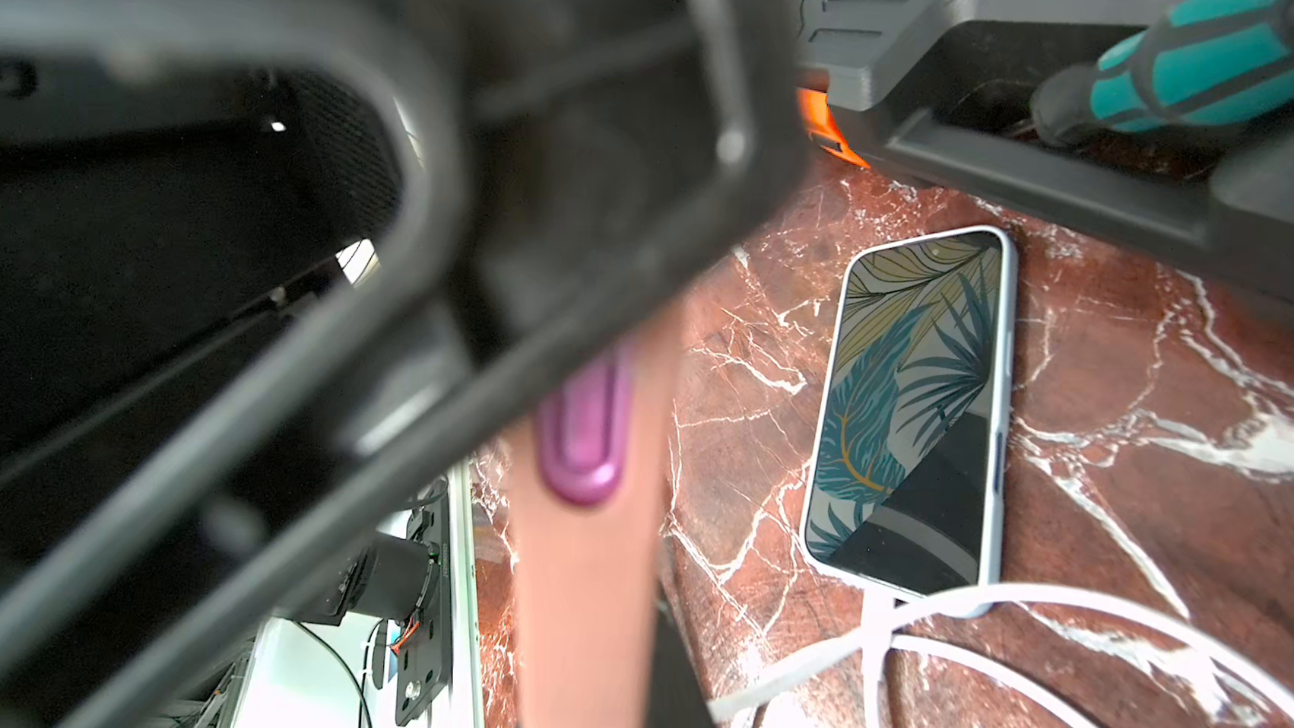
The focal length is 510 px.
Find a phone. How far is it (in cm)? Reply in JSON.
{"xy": [905, 492], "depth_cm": 21.2}
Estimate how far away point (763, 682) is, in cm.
22.5
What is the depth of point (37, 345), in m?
0.061
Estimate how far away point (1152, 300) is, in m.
0.183
